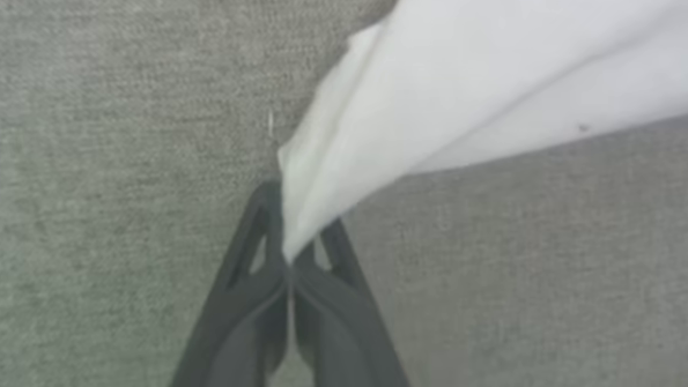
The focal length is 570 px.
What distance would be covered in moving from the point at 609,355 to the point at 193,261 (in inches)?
3.93

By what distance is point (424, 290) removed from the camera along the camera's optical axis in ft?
0.411

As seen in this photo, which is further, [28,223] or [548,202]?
[548,202]

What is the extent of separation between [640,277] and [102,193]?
123 millimetres

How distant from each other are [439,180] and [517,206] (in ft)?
0.065

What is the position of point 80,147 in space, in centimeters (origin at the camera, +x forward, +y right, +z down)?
(10.5, -5.1, -0.9)

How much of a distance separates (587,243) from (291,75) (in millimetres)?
79

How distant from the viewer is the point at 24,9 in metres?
0.101

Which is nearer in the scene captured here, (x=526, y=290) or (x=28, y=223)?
(x=28, y=223)

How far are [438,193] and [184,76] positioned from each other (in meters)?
0.059

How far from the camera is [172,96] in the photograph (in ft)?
0.356

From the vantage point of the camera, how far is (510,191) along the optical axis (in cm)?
12.8

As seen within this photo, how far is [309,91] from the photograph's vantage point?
11.5cm

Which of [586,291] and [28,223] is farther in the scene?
[586,291]

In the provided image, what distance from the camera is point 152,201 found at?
4.31 inches

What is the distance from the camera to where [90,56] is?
0.342 ft

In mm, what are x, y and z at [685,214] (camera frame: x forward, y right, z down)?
(140, 83, 5)

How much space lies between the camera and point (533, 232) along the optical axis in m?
0.131

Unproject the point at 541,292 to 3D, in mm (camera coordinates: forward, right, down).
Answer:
(132, 45, 23)

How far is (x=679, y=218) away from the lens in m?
0.140

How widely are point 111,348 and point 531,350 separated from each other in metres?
0.092
